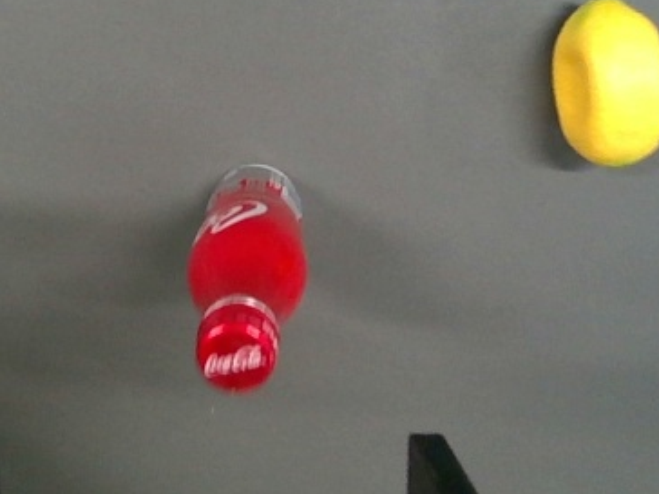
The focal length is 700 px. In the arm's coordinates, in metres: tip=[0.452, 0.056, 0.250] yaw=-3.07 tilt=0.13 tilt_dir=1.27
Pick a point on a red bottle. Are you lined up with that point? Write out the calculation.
Red bottle: at (248, 257)
Where the gripper would land: (223, 298)
Offset right in the picture: about 0.007 m
Offset up in the picture: about 0.003 m
Picture right, in the arm's axes = (cos(yaw), sin(yaw)) = (cos(-3.07), sin(-3.07)) = (-0.997, -0.072)
Picture up, in the arm's axes = (-sin(yaw), cos(yaw)) = (0.072, -0.997)
Move = offset right * picture right + offset up * picture up = 0.007 * (-0.997, -0.072) + 0.003 * (0.072, -0.997) = (-0.007, -0.003) m
Goal = tip + move = (0.452, 0.056) + (-0.007, -0.003) = (0.445, 0.053) m
Distance to move = sqrt((-0.007)^2 + (-0.003)^2) = 0.008 m
Lined up (within 0.02 m)? 0.008 < 0.02, so yes
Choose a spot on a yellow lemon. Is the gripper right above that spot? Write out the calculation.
Yellow lemon: at (611, 67)
Where the gripper would land: (223, 298)
Offset right in the picture: about 0.178 m
Offset up in the picture: about 0.070 m
Picture right, in the arm's axes = (cos(yaw), sin(yaw)) = (cos(-3.07), sin(-3.07)) = (-0.997, -0.072)
Picture up, in the arm's axes = (-sin(yaw), cos(yaw)) = (0.072, -0.997)
Move = offset right * picture right + offset up * picture up = 0.178 * (-0.997, -0.072) + 0.070 * (0.072, -0.997) = (-0.172, -0.083) m
Goal = tip + move = (0.452, 0.056) + (-0.172, -0.083) = (0.280, -0.027) m
Distance to move = sqrt((-0.172)^2 + (-0.083)^2) = 0.191 m
Lined up (within 0.02 m)? 0.191 >= 0.02, so no
